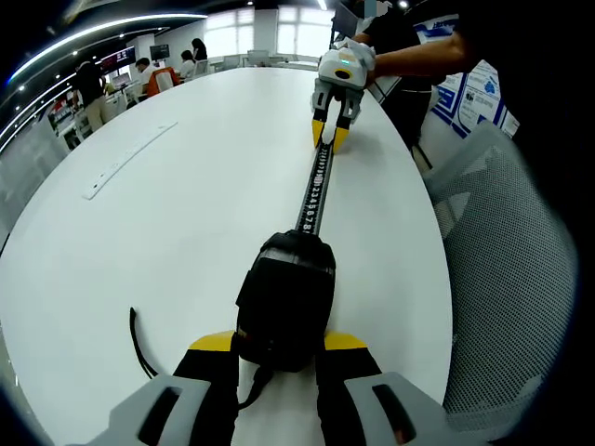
From the look of it, pixel (309,66) is 157 cm from the camera.
A string stretched from pixel (235,266) to pixel (404,257) would measure 18 cm.
Seen from the camera, pixel (259,127) lies at a depth of 36 cm.
The segment joining pixel (259,127) and pixel (442,317) has a length of 44 cm.
The distance between the camera and pixel (235,266) comes out to 18 cm.
From the look of it, pixel (311,227) is 21 cm from the camera.
From the viewpoint of this photo, pixel (404,257) is 19 cm away.
Going straight from pixel (309,66) to pixel (223,264) covers 236 cm.
